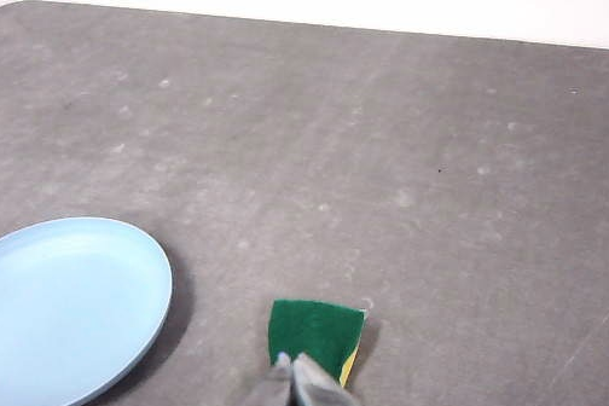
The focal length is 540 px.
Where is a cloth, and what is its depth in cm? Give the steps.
Pixel: (314, 330)
Endpoints: (268, 326), (358, 349)
Size in the image = √((358 − 268)² + (349 − 326)²) = 93 px
True size ≈ 6.5 cm
Depth = focal length × true size ÷ size in the image = 540 × 6.5 ÷ 93 = 37.7 cm
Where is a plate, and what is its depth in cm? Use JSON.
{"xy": [40, 317], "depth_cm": 44.1}
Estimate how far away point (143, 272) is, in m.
0.459
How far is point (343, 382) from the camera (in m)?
0.377
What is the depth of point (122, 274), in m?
0.465
